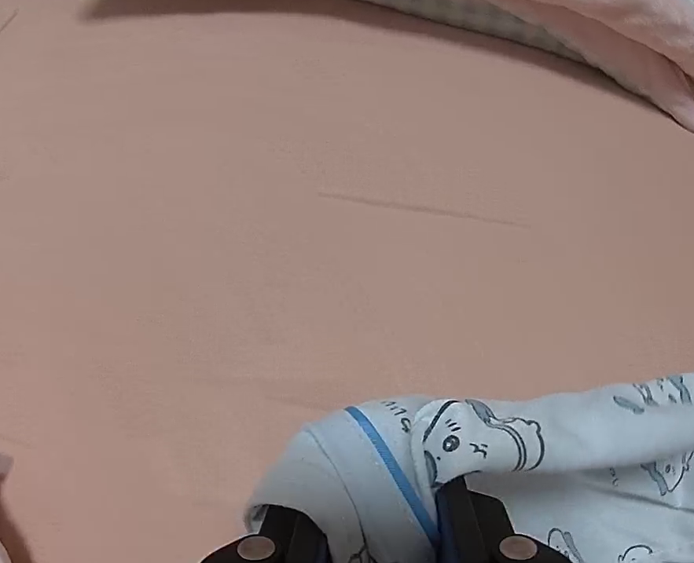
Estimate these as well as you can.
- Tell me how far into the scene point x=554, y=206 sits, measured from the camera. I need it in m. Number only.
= 0.367
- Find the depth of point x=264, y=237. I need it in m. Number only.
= 0.314
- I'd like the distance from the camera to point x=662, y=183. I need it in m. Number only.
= 0.418
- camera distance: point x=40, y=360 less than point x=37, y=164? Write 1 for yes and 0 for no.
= 1
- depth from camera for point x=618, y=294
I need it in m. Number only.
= 0.325
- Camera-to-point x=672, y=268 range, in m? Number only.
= 0.351
